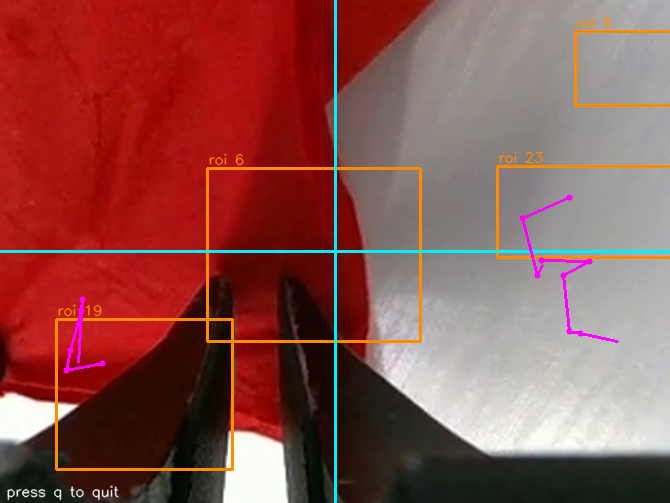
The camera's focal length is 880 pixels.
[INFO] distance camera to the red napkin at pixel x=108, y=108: 128 mm
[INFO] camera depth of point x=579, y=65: 115 mm
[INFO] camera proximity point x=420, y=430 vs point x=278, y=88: point x=420, y=430
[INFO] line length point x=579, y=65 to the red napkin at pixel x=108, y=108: 67 mm
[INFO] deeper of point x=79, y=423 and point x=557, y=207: point x=557, y=207
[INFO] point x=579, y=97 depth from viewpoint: 117 mm
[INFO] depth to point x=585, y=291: 133 mm
